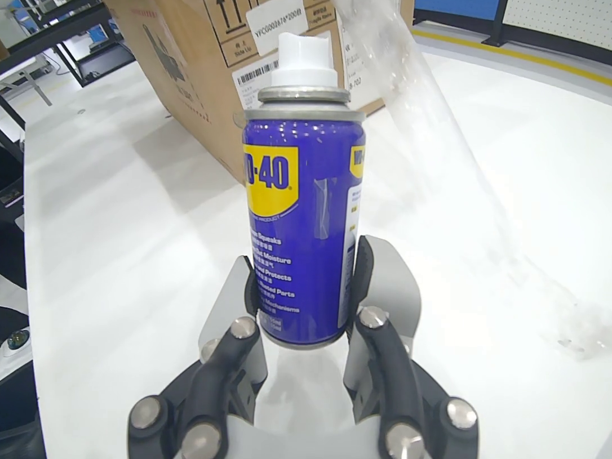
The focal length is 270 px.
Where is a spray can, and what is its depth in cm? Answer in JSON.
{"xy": [302, 140], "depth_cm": 7.7}
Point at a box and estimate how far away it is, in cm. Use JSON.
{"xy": [187, 29], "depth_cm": 17.1}
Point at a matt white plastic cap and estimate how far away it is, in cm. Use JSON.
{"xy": [305, 57], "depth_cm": 8.2}
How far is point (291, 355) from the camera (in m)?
0.180
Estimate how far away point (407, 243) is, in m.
0.212
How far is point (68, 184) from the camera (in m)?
0.358
